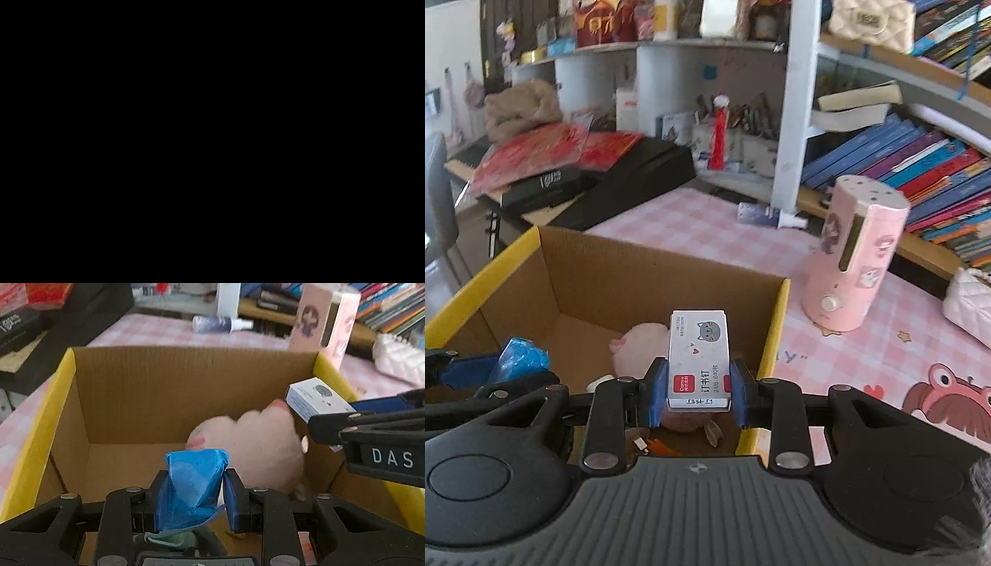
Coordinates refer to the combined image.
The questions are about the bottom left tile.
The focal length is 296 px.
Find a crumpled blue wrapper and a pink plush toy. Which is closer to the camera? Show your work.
Crumpled blue wrapper: pixel (195, 484), depth: about 12.8 cm
Pink plush toy: pixel (254, 445), depth: about 23.5 cm
Compare the depths: 12.8 < 23.5
Closer to the camera: crumpled blue wrapper
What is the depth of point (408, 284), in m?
0.496
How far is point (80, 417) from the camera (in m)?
0.270
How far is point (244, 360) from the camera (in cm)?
26.4
